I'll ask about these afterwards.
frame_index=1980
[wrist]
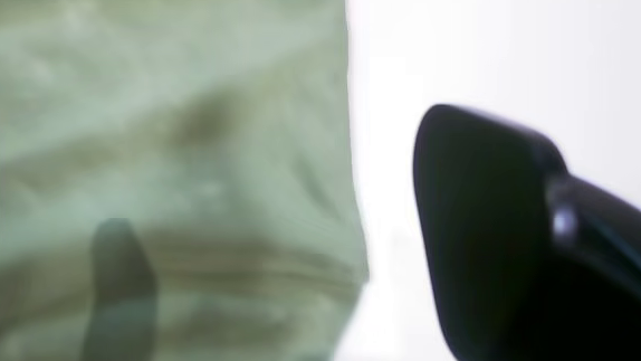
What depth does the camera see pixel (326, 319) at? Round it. 0.21m
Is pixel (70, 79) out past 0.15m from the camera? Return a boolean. true
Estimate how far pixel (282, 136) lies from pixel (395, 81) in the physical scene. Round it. 0.04m
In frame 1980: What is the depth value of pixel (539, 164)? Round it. 0.08m
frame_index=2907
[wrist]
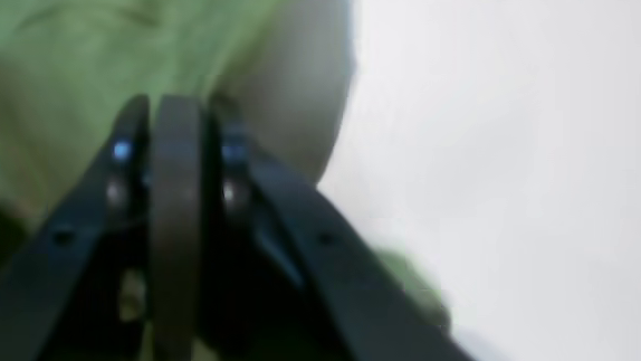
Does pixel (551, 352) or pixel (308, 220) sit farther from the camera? pixel (551, 352)
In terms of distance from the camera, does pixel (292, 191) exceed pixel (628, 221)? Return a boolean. false
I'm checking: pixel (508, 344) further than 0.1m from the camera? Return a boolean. true
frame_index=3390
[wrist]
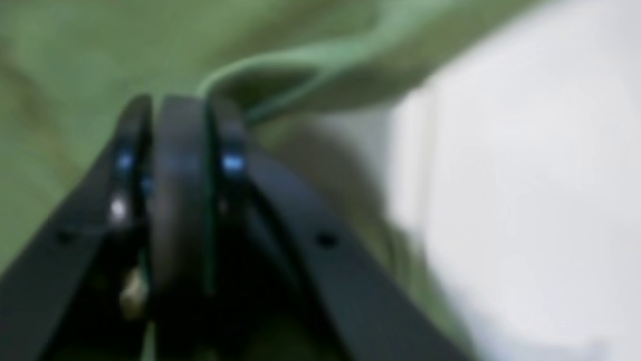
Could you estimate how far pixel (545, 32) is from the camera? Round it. 0.17m
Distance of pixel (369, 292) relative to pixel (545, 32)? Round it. 0.12m
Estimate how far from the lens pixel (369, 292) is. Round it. 0.08m
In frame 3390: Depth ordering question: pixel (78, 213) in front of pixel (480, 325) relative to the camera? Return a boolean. true
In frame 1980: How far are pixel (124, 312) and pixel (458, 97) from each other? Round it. 0.14m
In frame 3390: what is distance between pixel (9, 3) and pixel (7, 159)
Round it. 0.05m
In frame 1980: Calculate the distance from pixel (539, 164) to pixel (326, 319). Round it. 0.15m
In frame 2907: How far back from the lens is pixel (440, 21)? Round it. 0.20m
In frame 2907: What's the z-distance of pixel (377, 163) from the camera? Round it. 0.19m
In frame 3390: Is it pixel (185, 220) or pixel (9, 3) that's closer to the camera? pixel (185, 220)
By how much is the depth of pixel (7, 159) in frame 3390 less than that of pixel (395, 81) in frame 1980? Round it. 0.06m
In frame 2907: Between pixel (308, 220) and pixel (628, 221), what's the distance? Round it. 0.13m
